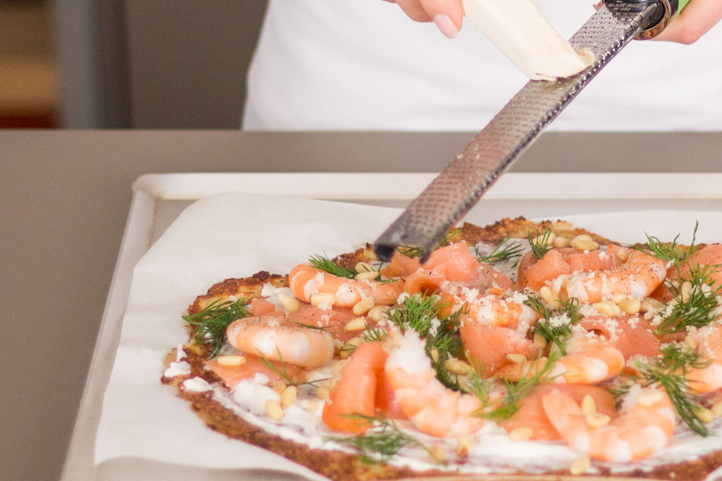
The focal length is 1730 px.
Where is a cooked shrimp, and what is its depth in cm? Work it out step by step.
Location: (608, 279)
Endpoints: (528, 282), (665, 275)
Size in the image = √((665 - 528)² + (282 - 275)²) = 137 px
Real size ≈ 7.0 cm
Depth = focal length × real size / size in the image = 1730 × 7.0 / 137 = 88.4 cm
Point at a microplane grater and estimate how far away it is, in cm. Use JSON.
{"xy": [544, 102], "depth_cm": 84.8}
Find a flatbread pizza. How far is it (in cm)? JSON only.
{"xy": [527, 355], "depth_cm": 83.2}
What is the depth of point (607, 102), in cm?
119.0
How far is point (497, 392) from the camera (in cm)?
81.4
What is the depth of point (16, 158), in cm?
103.2
